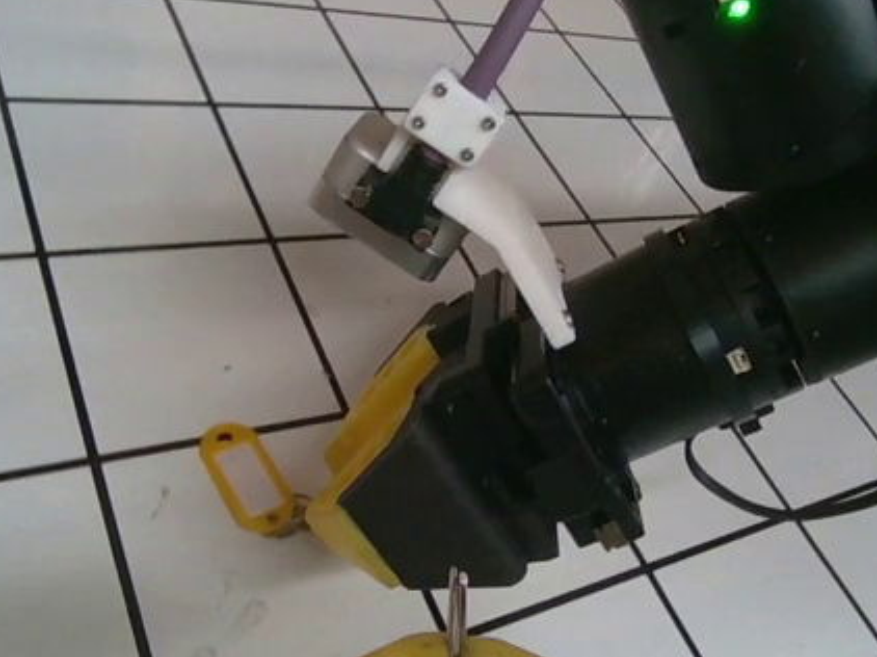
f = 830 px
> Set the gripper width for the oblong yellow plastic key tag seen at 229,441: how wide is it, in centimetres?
2.3 cm
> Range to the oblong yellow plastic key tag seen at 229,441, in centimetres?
31.2 cm
